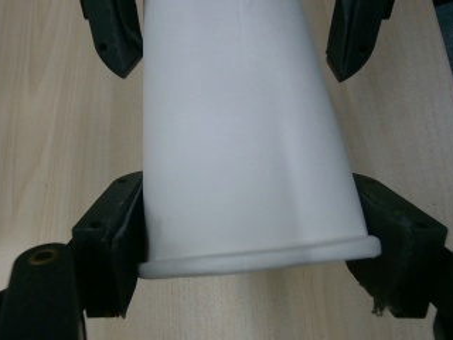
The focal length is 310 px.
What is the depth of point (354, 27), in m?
0.094
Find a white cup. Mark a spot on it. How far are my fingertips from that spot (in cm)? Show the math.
Where the fingertips would meet: pixel (244, 190), depth ≈ 11.4 cm
White cup: pixel (252, 201), depth ≈ 6.4 cm
Forward = object depth − fingertip depth = 6.4 − 11.4 = -5.0 cm
Right of the fingertips ≈ -0.2 cm
Down from the fingertips ≈ -0.1 cm
Total distance = √(forward² + right² + down²) = √((-5.0)² + (-0.2)² + (-0.1)²) = 5.0 cm
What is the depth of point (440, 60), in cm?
15.4
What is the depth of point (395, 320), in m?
0.133
